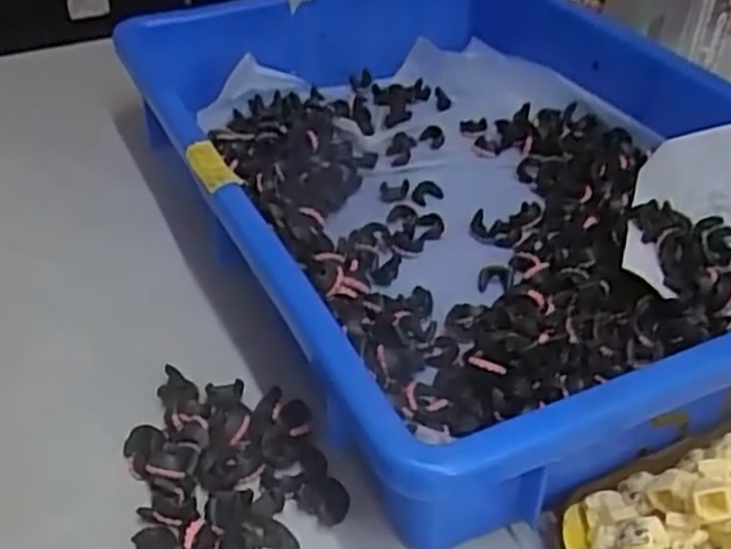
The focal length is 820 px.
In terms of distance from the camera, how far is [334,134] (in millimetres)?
483

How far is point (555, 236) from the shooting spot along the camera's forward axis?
0.397 m

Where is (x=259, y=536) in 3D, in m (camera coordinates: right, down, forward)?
(-0.037, 0.091, 0.273)

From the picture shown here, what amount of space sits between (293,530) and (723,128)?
0.850 ft

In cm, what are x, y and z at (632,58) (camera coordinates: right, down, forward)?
(13.6, -10.8, 44.2)

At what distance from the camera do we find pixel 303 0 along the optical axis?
19.85 inches

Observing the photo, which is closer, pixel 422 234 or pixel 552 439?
pixel 552 439

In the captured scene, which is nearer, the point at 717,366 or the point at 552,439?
the point at 552,439

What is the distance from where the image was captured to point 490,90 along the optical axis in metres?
0.512

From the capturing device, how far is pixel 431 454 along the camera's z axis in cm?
22.6

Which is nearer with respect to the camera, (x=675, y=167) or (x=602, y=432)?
(x=602, y=432)

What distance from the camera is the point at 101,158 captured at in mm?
479

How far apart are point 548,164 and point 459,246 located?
77 mm

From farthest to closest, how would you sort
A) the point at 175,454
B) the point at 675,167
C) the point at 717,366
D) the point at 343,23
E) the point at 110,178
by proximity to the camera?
the point at 343,23, the point at 110,178, the point at 675,167, the point at 175,454, the point at 717,366

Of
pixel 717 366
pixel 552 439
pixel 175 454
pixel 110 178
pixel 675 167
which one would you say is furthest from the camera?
pixel 110 178

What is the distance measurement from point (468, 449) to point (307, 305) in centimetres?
8.1

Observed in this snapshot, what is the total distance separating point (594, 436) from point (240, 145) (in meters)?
0.286

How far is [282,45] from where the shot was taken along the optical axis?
532 mm

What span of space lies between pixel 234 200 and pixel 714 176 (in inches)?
8.29

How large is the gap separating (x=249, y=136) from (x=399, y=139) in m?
0.084

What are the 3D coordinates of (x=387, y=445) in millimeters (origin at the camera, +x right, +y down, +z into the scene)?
(6, 49, 231)

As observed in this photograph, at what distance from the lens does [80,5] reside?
5.665ft

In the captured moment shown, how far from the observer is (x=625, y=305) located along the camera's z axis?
35.5cm
